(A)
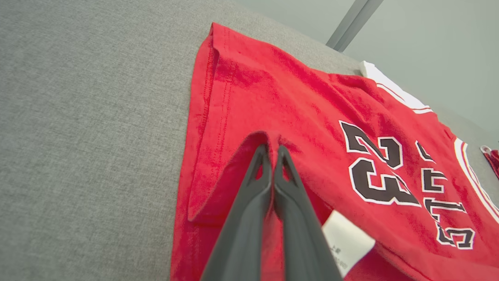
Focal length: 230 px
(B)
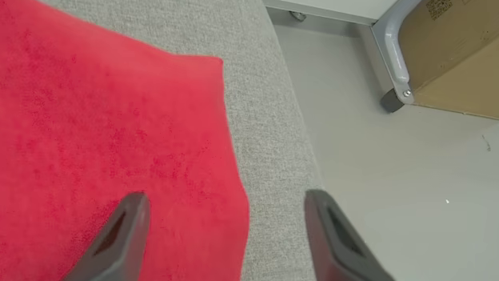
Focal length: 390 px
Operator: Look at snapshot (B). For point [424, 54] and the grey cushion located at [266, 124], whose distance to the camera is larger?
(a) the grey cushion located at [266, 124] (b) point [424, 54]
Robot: (b) point [424, 54]
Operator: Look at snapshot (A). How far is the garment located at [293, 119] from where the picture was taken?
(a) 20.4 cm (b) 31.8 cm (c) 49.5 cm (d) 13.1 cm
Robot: (a) 20.4 cm
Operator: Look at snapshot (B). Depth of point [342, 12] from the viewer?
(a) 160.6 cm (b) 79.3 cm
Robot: (b) 79.3 cm
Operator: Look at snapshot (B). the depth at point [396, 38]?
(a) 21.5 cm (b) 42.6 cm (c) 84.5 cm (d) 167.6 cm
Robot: (c) 84.5 cm
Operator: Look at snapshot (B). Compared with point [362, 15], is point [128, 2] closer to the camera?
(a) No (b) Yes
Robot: (b) Yes
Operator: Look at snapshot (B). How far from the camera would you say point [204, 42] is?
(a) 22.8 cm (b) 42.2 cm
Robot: (a) 22.8 cm
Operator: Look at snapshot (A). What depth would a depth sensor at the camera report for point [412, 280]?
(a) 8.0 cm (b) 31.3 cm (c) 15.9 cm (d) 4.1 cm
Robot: (c) 15.9 cm
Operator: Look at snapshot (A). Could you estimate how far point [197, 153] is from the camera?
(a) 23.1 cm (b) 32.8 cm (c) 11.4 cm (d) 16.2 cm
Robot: (d) 16.2 cm
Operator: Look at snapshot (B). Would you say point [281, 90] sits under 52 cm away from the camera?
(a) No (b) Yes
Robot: (b) Yes
